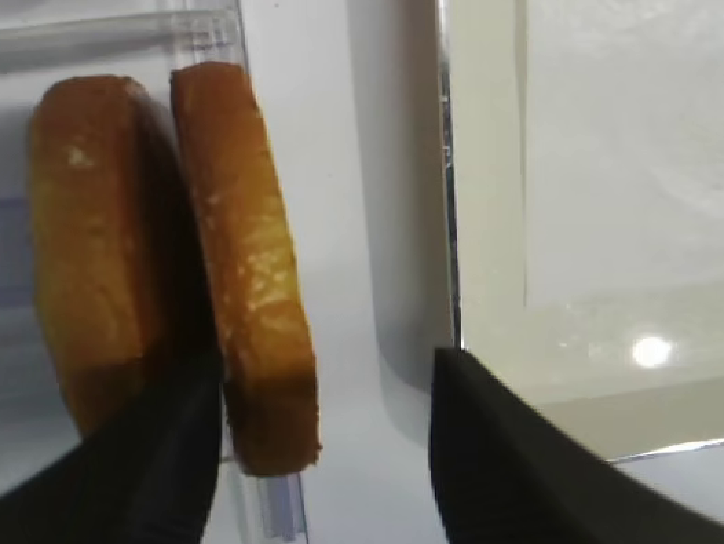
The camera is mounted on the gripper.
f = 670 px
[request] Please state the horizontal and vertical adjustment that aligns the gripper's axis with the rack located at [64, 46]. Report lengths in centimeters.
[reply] left by 7.6, up by 5.1
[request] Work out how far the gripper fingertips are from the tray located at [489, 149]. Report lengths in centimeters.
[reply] 12.6
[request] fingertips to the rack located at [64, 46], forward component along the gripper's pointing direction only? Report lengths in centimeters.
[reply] 10.3
